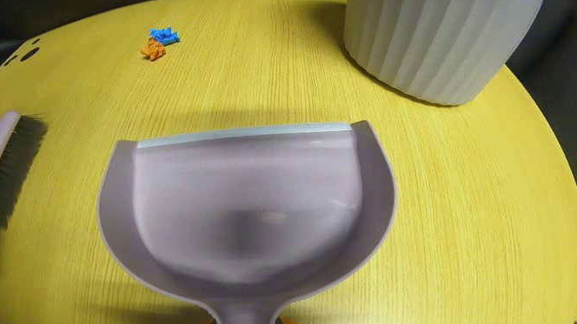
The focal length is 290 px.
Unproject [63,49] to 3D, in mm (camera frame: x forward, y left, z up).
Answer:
(370, 412, 280)

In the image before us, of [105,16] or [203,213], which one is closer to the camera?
[203,213]

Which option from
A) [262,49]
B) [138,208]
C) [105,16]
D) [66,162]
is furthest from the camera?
[105,16]

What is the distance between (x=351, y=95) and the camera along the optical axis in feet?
0.913

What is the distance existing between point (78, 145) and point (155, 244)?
0.181m

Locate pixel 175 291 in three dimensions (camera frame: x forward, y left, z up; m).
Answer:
(0.122, 0.058, -0.076)

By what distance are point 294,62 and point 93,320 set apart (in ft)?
1.163

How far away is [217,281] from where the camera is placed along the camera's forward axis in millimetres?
146

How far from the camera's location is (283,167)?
18.8 cm

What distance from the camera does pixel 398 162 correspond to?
23.4 centimetres

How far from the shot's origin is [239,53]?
31.6 centimetres

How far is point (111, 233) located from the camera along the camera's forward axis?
13.2 cm

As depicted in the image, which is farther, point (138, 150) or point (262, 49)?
point (262, 49)

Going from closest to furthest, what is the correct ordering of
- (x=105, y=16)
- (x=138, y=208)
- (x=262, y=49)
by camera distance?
(x=138, y=208) < (x=262, y=49) < (x=105, y=16)

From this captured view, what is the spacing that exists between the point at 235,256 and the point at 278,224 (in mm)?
35

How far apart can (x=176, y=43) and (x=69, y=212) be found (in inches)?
11.10

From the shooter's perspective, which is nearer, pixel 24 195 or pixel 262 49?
pixel 24 195

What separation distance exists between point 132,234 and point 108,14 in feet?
1.953

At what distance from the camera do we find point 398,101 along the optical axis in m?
0.279

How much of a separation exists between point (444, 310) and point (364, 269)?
0.267ft

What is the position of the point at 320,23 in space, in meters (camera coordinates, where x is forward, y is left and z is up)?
(0.367, -0.055, 0.236)

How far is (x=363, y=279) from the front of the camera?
0.583 feet

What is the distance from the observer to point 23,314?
0.426ft
